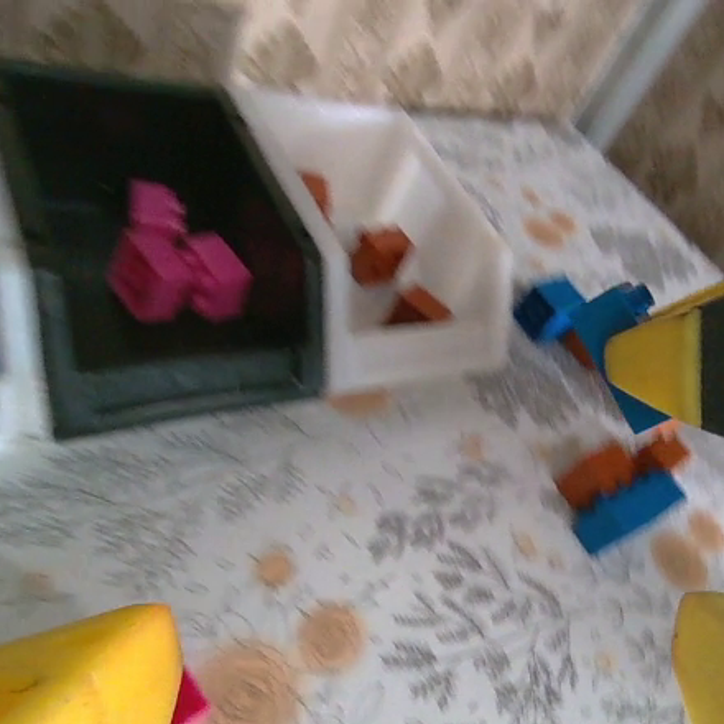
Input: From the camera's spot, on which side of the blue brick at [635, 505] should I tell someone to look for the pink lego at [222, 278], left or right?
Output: Left
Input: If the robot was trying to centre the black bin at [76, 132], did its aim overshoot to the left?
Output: No
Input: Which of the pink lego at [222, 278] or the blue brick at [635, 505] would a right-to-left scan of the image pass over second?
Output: The pink lego
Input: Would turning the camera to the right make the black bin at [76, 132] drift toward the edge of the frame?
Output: Yes
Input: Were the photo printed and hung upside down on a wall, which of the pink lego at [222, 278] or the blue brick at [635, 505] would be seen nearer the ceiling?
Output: The blue brick
